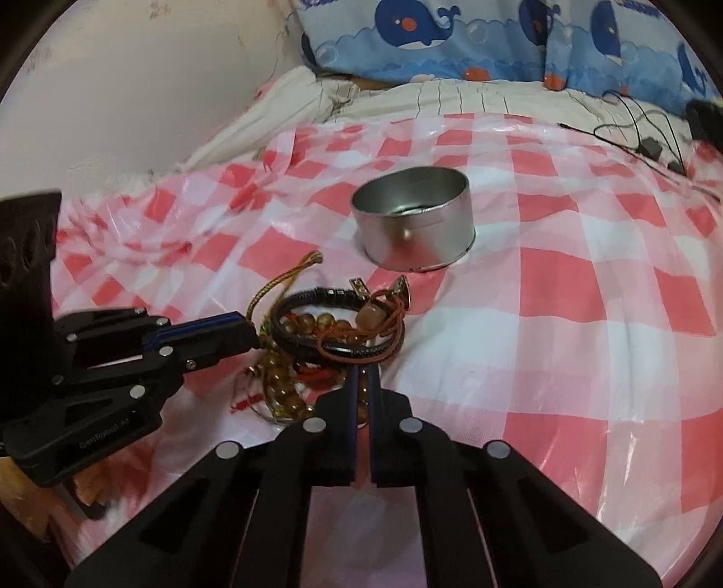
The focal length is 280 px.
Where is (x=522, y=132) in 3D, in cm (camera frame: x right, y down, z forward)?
(25.9, -27.8, 33.5)

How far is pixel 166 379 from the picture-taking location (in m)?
0.092

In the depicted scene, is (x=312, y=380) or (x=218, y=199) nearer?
(x=312, y=380)

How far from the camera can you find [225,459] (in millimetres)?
60

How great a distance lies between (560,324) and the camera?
0.405 feet

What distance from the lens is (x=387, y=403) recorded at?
0.093m

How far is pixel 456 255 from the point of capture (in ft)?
0.652

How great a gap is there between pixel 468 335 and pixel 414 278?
0.235 ft

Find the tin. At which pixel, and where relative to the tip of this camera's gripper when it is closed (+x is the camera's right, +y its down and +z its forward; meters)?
(414, 226), offset (0.033, -0.088, 0.050)

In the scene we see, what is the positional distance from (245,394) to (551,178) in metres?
0.354

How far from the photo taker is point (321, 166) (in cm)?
40.5

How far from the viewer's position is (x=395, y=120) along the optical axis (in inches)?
17.95

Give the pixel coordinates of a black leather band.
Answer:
(316, 295)

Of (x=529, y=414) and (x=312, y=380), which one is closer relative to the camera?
(x=529, y=414)

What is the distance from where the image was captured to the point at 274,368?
0.493 ft

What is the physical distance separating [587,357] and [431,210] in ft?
0.424

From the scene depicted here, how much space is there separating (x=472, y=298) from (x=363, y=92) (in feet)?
3.005

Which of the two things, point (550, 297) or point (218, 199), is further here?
point (218, 199)

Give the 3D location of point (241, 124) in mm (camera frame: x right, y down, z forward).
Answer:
(-301, -445, 537)
